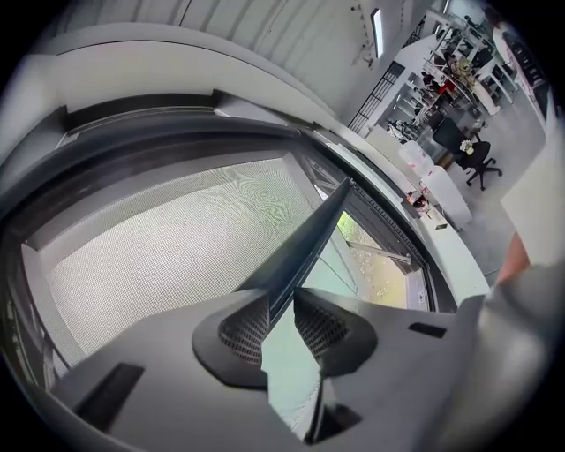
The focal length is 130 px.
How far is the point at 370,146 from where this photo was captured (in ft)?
7.147

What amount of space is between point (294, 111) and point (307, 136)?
4.494ft

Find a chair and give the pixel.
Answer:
(459, 151)

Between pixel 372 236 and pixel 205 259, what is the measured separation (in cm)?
60.9

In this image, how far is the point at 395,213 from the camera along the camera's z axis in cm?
41.3

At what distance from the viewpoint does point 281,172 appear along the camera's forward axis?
0.508m

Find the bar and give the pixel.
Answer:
(309, 239)

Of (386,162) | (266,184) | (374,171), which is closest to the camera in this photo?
(266,184)

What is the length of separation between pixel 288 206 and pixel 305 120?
77.10 inches

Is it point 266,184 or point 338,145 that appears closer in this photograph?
point 266,184

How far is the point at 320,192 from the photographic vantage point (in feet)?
1.771

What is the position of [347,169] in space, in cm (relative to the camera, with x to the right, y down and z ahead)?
(25.1, -20.5, 45.3)

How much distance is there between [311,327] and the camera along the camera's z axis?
7.6cm

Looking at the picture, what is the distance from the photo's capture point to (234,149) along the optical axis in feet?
0.992

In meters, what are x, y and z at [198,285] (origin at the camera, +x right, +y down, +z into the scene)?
(-0.154, 0.115, 0.212)

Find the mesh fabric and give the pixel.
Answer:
[177,248]

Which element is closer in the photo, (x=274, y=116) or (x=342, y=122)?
(x=274, y=116)

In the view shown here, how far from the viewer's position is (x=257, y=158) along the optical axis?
0.410 metres

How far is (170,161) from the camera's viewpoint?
0.192 m

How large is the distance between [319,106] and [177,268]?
2.458 meters
